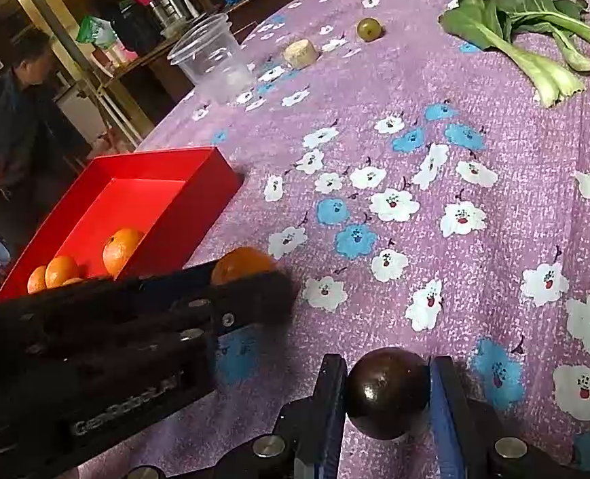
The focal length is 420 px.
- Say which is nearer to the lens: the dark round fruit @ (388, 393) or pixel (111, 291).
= dark round fruit @ (388, 393)
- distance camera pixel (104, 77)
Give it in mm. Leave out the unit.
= 1867
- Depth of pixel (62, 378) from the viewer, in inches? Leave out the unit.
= 4
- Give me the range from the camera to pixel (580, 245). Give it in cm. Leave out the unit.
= 13
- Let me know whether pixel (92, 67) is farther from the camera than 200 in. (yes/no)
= No.
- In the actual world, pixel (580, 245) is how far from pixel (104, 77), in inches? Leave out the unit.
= 87
